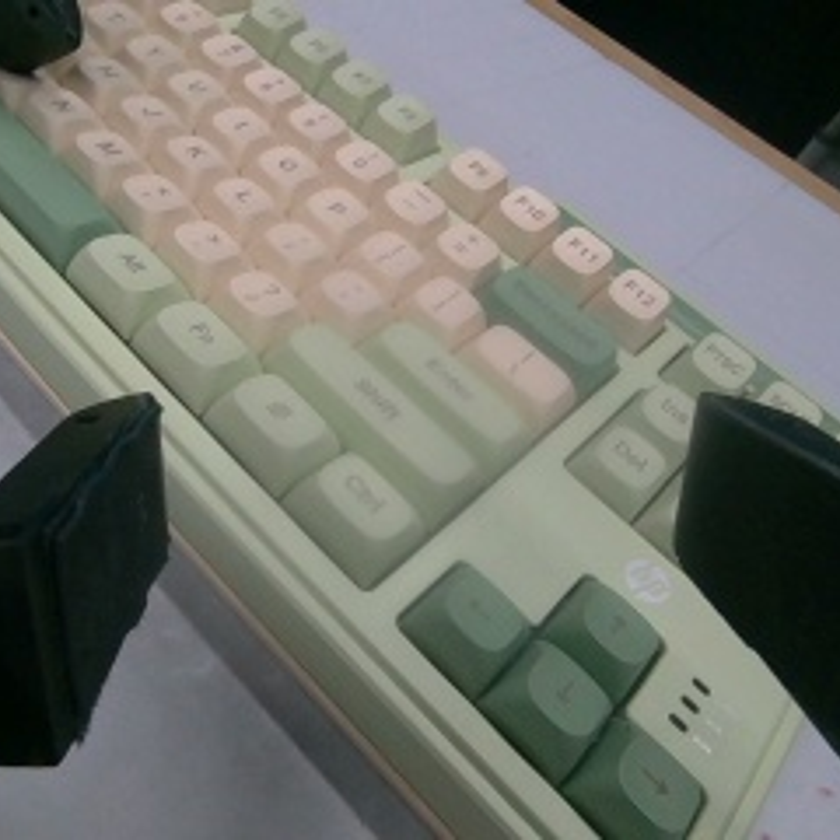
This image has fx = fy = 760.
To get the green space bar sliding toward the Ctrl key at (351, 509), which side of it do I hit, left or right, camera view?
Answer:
Left.
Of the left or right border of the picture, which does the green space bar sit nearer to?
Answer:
Left.
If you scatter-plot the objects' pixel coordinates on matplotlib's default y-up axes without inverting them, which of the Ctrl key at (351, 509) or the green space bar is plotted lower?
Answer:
The green space bar.
